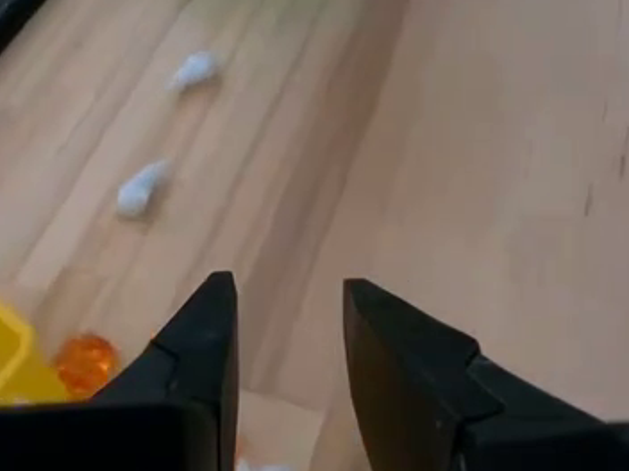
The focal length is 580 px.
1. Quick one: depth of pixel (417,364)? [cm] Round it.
Approx. 8 cm.
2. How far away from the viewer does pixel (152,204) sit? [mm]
Approx. 267 mm.
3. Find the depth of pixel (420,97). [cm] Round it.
Approx. 27 cm.
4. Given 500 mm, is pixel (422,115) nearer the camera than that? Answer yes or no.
Yes.
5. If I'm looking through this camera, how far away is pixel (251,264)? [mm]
Approx. 235 mm.
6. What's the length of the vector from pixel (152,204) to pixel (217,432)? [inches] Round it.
Approx. 9 in.
